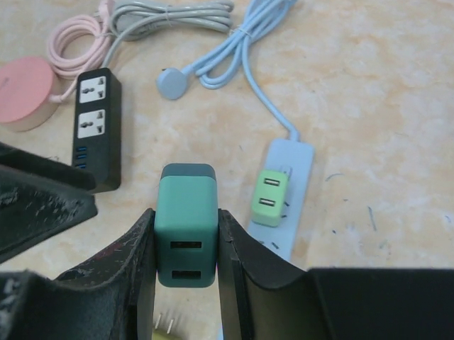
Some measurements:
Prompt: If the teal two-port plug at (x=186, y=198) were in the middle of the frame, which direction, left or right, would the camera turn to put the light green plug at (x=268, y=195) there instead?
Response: right

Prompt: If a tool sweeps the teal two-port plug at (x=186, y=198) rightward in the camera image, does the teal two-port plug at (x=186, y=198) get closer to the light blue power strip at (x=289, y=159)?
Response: yes

